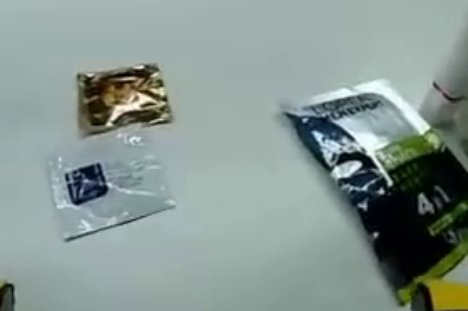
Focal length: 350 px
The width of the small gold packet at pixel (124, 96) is 64 mm.
